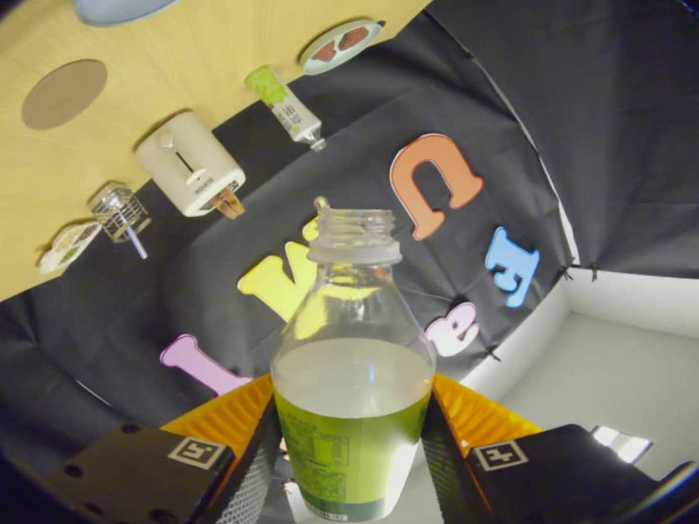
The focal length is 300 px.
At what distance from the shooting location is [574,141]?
2.255ft

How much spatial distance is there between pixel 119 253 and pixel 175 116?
1.642ft

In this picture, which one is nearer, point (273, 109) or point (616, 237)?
point (273, 109)

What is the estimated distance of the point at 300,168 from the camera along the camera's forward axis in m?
0.742

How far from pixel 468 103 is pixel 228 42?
0.779 metres

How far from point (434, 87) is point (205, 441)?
1003 mm

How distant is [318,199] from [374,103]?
0.350 meters

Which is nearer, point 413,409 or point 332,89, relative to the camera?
point 413,409

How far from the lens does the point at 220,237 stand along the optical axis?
735 millimetres

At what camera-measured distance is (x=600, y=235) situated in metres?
0.861

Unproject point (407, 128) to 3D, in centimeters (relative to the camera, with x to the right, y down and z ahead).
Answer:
(16.4, -43.7, 78.2)

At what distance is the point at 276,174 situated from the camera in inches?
28.76

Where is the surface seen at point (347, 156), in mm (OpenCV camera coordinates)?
(-6, -321, 767)

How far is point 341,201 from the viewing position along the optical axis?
0.804 metres

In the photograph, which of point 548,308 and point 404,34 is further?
point 548,308

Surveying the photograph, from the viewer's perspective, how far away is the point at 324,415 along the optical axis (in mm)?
89

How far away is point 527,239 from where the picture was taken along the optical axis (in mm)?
1060

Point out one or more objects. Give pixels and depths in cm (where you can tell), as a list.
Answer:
- white booth wall (641, 366)
- cream toaster (189, 164): 40.3 cm
- round brown coaster (64, 93)
- small dish (67, 248)
- green tube (285, 106): 44.8 cm
